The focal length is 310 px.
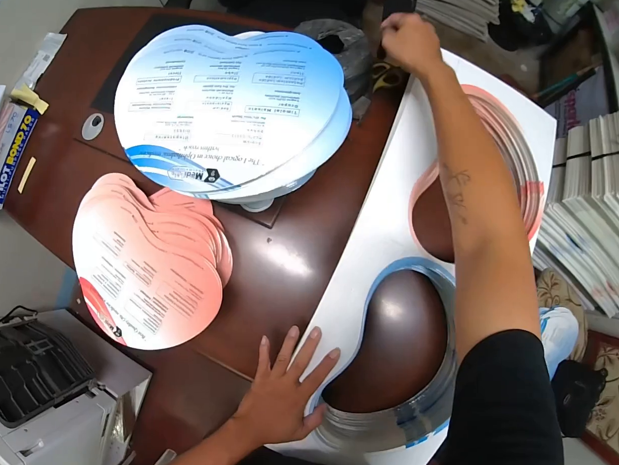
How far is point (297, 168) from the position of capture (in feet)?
1.11

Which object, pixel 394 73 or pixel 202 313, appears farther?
pixel 394 73

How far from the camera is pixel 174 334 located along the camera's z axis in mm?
422

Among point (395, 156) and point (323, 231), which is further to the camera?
point (323, 231)

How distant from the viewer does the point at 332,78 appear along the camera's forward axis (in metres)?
0.34

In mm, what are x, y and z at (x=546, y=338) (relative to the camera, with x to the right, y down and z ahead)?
(805, 317, 760)

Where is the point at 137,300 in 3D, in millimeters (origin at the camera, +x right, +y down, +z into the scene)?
(-271, 104, 427)

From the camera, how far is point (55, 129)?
0.56 metres

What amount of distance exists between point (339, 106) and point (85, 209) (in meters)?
0.46

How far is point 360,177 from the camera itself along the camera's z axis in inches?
22.88

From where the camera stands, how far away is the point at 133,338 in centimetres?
41.8

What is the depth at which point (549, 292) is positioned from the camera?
80.6 cm

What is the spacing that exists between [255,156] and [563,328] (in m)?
1.13

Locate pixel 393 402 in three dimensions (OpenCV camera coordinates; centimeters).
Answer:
(15.9, 29.8, 48.0)

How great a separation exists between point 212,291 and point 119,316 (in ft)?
0.57

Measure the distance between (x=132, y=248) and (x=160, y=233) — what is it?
2.15 inches

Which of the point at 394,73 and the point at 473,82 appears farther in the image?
the point at 394,73

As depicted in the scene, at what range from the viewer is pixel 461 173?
0.27m

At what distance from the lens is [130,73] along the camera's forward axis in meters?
0.34

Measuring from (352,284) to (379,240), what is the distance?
0.07 metres

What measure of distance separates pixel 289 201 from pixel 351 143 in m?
0.16
